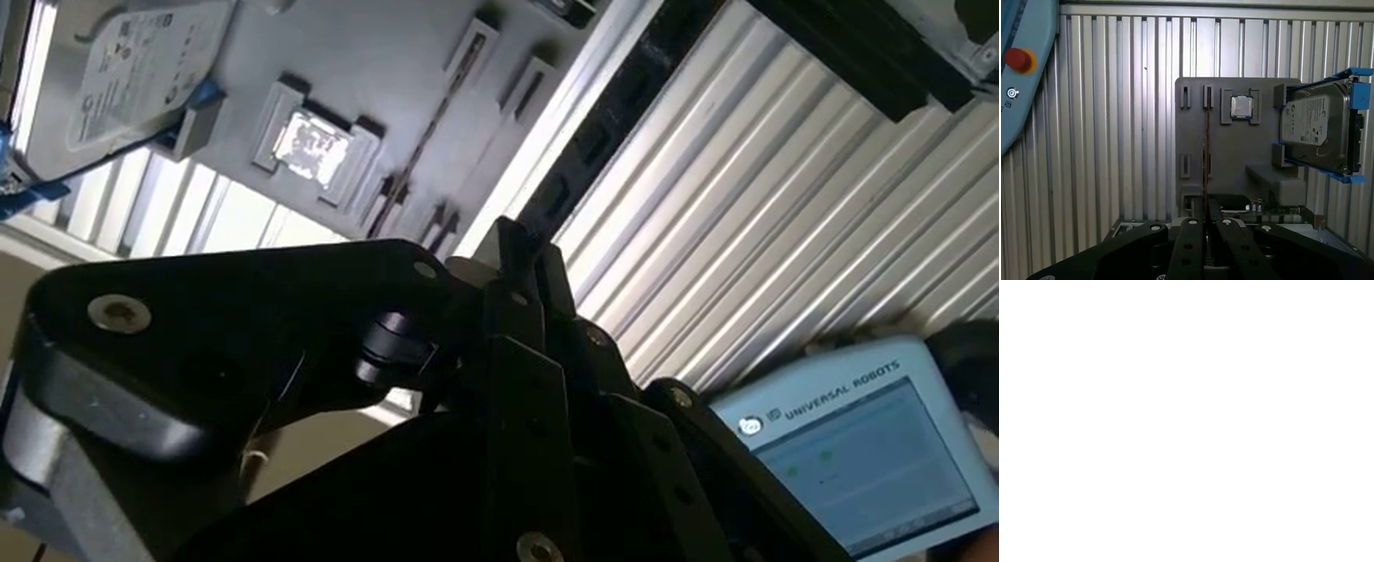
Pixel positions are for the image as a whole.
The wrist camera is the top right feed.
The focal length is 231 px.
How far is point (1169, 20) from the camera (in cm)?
36.6
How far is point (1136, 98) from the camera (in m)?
0.374
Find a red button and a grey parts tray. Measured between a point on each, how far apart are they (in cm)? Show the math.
Red button: pixel (1016, 58), depth ≈ 31.4 cm
Grey parts tray: pixel (1235, 157), depth ≈ 37.9 cm
Gap across the image ≈ 34.3 cm
Depth gap = 37.9 - 31.4 = 6.5 cm
Total distance = √(gap across the image² + depth gap²) = √(34.3² + 6.5²) = 34.9 cm
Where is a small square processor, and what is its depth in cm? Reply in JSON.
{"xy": [1242, 107], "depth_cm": 36.1}
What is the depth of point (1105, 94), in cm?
37.2
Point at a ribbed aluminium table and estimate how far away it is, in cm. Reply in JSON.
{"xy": [1118, 117], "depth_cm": 37.6}
